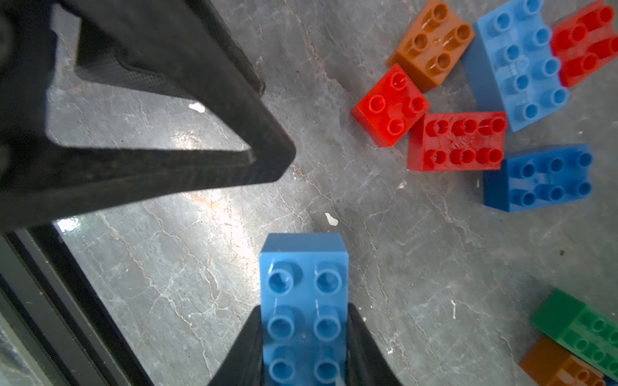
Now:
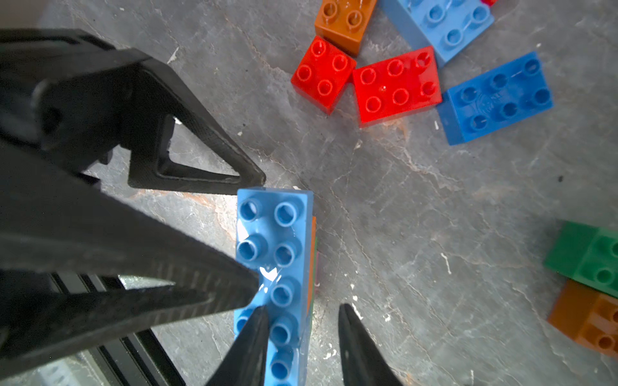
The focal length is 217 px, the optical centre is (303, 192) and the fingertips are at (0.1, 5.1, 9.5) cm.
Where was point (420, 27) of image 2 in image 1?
[500, 90]
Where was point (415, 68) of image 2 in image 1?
[487, 131]
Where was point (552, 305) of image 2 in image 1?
[525, 352]
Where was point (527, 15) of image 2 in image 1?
[580, 102]
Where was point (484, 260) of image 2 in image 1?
[485, 311]
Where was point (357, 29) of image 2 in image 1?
[440, 72]
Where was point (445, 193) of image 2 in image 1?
[469, 247]
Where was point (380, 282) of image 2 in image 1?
[391, 318]
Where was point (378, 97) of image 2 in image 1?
[444, 151]
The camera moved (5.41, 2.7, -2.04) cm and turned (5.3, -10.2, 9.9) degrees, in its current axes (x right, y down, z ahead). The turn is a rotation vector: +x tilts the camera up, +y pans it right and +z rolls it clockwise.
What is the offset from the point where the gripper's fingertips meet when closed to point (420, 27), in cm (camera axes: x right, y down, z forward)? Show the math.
Same point in image 1: (500, 90)
Lens distortion: small
Without the rotation = (500, 90) rotated by (-5.3, 10.2, -9.9) degrees = (547, 57)
Disparity in x = 547 - 420 = 127 px
Pixels from centre = 547 - 303 = 244 px
Depth = (focal length × move right - pixels from centre × move ahead) / disparity = (217 × 5.41 - 244 × (-2.04)) / 127 = (1173.97 - (-497.76)) / 127 = 1671.73 / 127 = 13.2 cm
Right of the camera ≈ 7.2 cm
Down from the camera ≈ -9.4 cm
Offset = (right, down, depth) - fingertips = (7.2, -9.4, 13.2) - (0.1, 5.1, 9.5) = (7.1, -14.5, 3.7) cm
If I closed now, would that point be between the fingertips? no
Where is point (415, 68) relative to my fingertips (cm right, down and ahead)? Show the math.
Same point in image 1: (487, 131)
Lens distortion: small
Without the rotation = (487, 131) rotated by (-5.3, 10.2, -9.9) degrees = (543, 104)
Disparity in x = 543 - 415 = 128 px
Pixels from centre = 543 - 303 = 240 px
Depth = (focal length × move right - pixels from centre × move ahead) / disparity = (217 × 5.41 - 240 × (-2.04)) / 128 = (1173.97 - (-489.6)) / 128 = 1663.57 / 128 = 13.0 cm
Right of the camera ≈ 6.8 cm
Down from the camera ≈ -7.0 cm
Offset = (right, down, depth) - fingertips = (6.8, -7.0, 13.0) - (0.1, 5.1, 9.5) = (6.7, -12.1, 3.5) cm
If I closed now, would that point be between the fingertips? no
